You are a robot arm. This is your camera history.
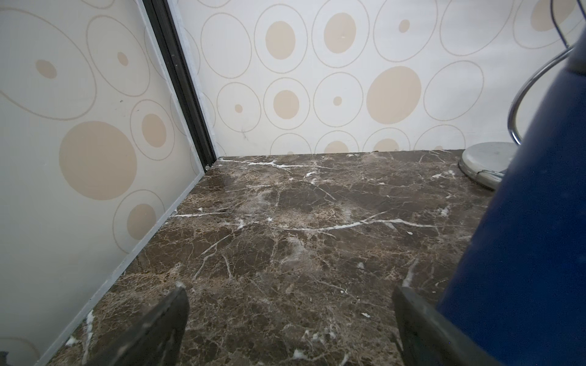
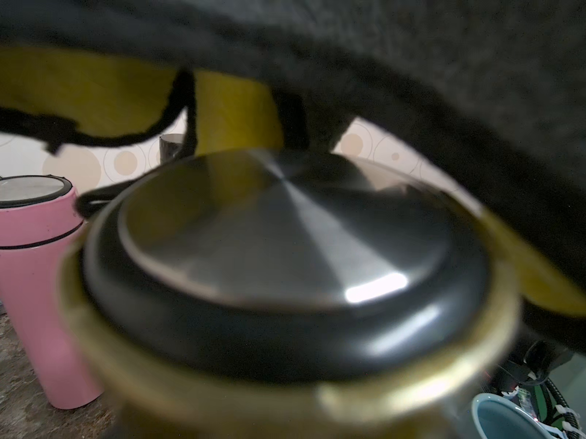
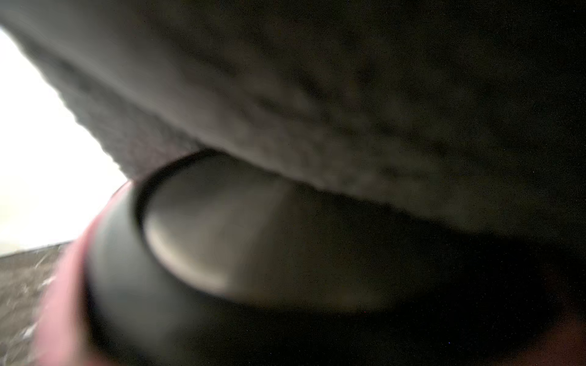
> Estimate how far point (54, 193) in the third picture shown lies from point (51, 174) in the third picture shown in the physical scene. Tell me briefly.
Roughly 40 millimetres.
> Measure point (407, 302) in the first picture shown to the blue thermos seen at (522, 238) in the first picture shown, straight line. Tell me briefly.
Around 57 millimetres.
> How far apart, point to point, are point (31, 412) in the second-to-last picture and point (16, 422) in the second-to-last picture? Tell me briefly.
Approximately 11 millimetres.
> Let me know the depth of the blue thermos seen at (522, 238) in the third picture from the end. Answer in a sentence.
I'd say 86 millimetres.
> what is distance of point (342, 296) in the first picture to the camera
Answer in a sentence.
It's about 206 millimetres away.
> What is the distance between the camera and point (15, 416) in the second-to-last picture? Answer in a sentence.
The camera is 228 millimetres from point (15, 416) in the second-to-last picture.
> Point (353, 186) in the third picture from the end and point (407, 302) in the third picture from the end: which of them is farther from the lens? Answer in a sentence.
Point (353, 186) in the third picture from the end is deeper.
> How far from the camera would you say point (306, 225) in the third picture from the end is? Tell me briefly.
289 millimetres, roughly.
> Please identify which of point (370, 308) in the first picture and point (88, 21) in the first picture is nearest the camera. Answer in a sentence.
Point (370, 308) in the first picture is nearer the lens.
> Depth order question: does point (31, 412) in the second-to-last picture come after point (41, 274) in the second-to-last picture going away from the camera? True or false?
true
